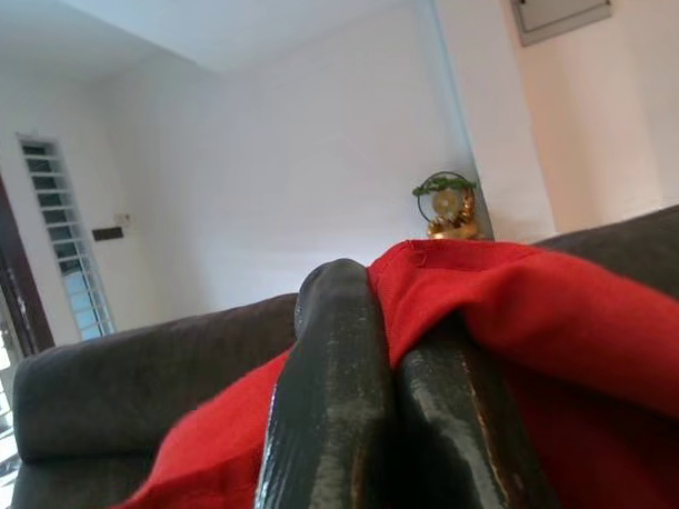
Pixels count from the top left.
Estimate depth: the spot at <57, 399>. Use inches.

32.0in

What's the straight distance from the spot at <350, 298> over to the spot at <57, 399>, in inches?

36.8in

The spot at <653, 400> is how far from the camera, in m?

0.063m

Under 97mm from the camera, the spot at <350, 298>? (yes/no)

yes

